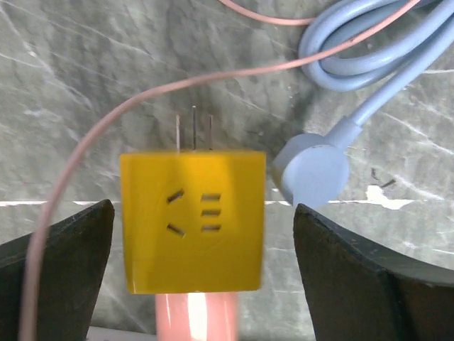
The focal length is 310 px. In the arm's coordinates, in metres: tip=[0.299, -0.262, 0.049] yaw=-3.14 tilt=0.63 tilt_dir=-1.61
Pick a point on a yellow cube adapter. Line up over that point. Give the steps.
Yellow cube adapter: at (193, 198)
Where the gripper would land: (203, 208)
Gap right in the image ≈ -0.004 m
Gap up in the image ≈ 0.014 m
Image right, in the arm's axes = (cos(yaw), sin(yaw)) = (cos(-3.14), sin(-3.14)) = (-1.000, -0.002)
Image up, in the arm's axes = (-sin(yaw), cos(yaw)) = (0.002, -1.000)
Move = gap right × image right + gap up × image up = -0.004 × (-1.000, -0.002) + 0.014 × (0.002, -1.000) = (0.004, -0.014) m
Target = tip + move = (0.299, -0.262) + (0.004, -0.014) = (0.303, -0.276) m
Distance to move = √(0.004² + (-0.014)²) = 0.015 m
Lined up already (within 0.02 m)? 0.015 < 0.02, so yes
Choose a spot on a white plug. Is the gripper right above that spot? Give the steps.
White plug: at (310, 167)
Where the gripper would land: (203, 208)
Gap right in the image ≈ 0.051 m
Gap up in the image ≈ 0.020 m
Image right, in the arm's axes = (cos(yaw), sin(yaw)) = (cos(-3.14), sin(-3.14)) = (-1.000, -0.002)
Image up, in the arm's axes = (-sin(yaw), cos(yaw)) = (0.002, -1.000)
Move = gap right × image right + gap up × image up = 0.051 × (-1.000, -0.002) + 0.020 × (0.002, -1.000) = (-0.051, -0.020) m
Target = tip + move = (0.299, -0.262) + (-0.051, -0.020) = (0.248, -0.282) m
Distance to move = √((-0.051)² + (-0.020)²) = 0.055 m
Lined up (within 0.02 m)? 0.055 ≥ 0.02, so no
